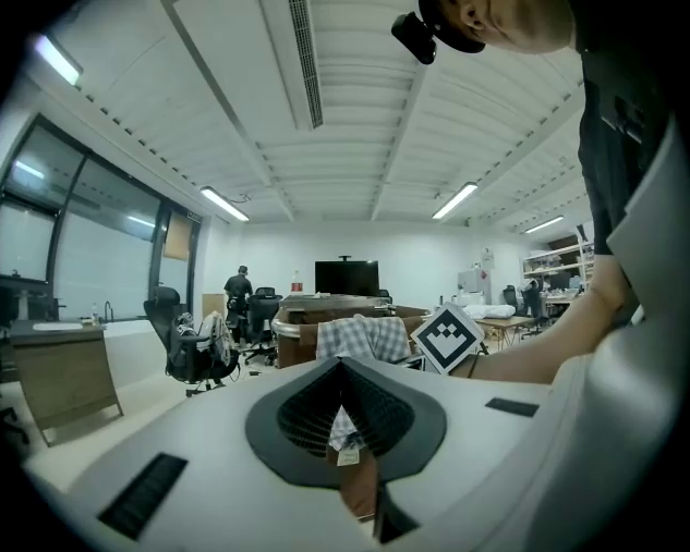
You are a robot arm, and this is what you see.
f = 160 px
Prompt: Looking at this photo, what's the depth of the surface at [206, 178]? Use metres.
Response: It's about 2.034 m away.

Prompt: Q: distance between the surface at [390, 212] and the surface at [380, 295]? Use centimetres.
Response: Straight line: 199.1 cm.

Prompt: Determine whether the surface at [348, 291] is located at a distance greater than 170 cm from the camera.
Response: yes

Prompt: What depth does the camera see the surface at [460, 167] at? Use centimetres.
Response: I'd say 202.1 cm.

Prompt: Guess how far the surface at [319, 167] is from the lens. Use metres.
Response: 2.224 m, roughly.

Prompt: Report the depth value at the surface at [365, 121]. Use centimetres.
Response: The surface at [365, 121] sits about 143.8 cm away.

